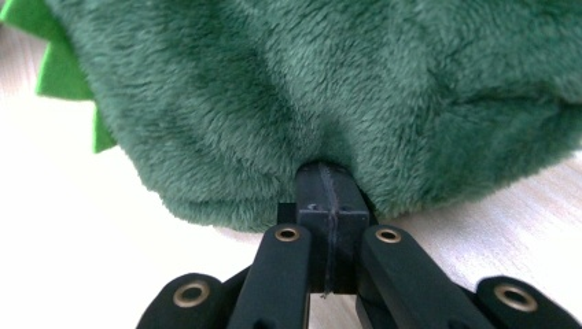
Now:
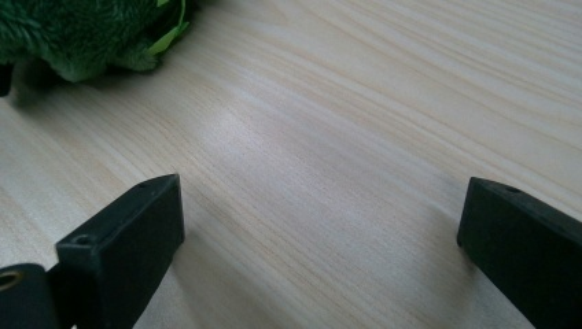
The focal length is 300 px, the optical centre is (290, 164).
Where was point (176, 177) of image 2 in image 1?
on the gripper
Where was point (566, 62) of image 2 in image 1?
out of view
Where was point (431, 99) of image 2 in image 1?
out of view
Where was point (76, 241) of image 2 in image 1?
on the gripper
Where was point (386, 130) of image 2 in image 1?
out of view
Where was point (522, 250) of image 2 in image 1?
on the gripper
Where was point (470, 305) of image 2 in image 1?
out of view
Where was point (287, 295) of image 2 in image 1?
out of view
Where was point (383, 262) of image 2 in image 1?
out of view
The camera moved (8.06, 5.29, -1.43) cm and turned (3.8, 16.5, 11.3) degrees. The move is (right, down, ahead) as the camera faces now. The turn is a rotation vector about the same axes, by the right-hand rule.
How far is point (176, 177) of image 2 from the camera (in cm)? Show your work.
Same point in image 1: it moves with the camera, so can't triangulate
Estimated depth ≈ 8.0 cm
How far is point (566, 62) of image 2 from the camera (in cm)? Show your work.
Same point in image 1: out of view, so can't triangulate
Estimated depth ≈ 13.3 cm
